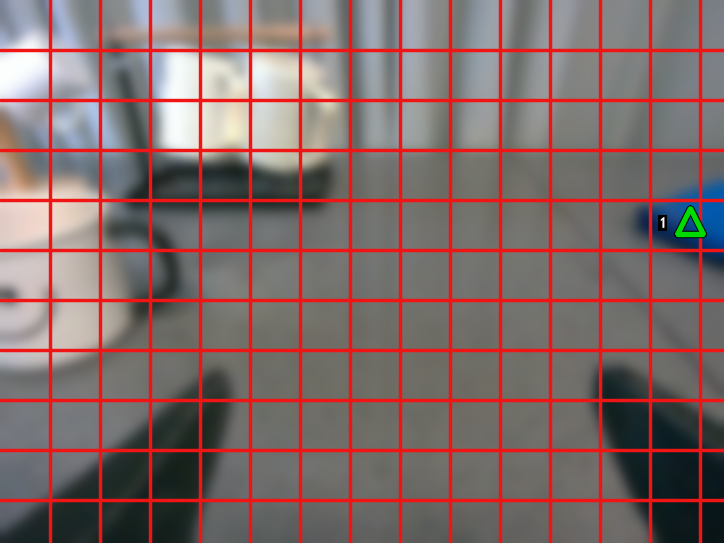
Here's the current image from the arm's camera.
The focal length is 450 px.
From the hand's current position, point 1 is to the right.
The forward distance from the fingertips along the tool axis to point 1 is 29.3 cm.
